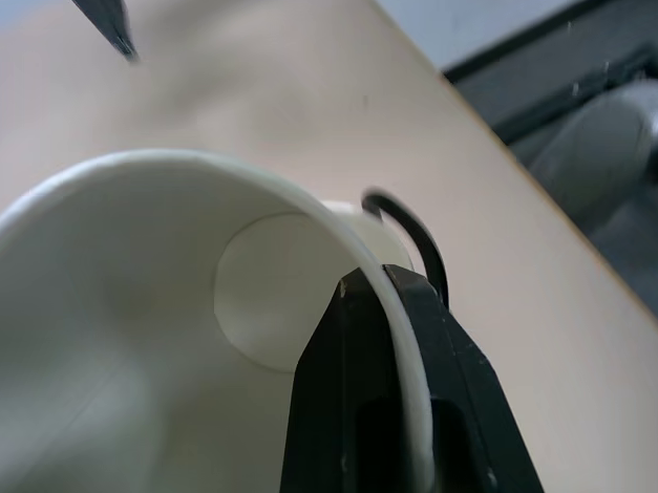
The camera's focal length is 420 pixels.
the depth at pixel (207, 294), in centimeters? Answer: 12.8 centimeters
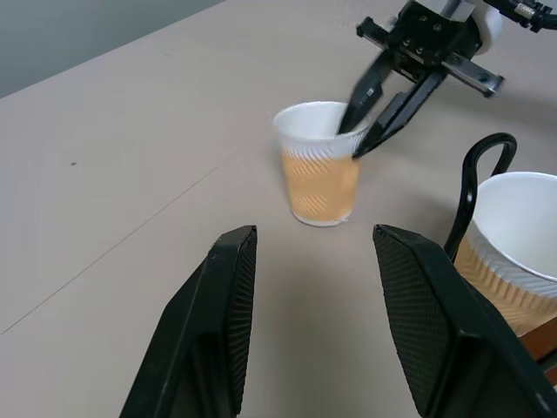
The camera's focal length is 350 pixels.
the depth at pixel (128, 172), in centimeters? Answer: 38.2 centimeters
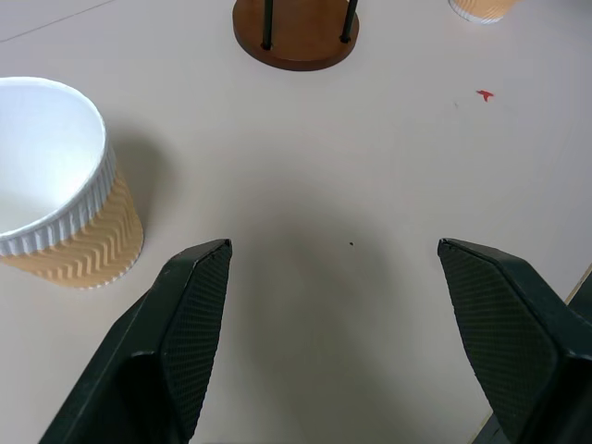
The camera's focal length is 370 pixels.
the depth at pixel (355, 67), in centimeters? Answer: 29.5 centimeters
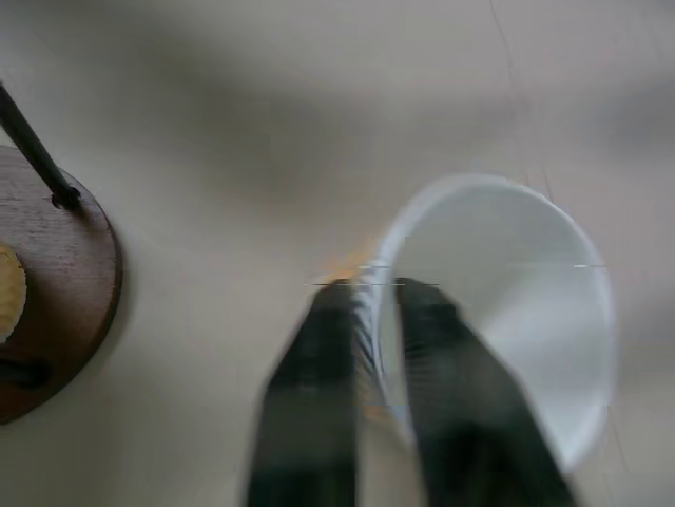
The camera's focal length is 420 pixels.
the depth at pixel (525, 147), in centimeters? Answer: 25.8 centimeters
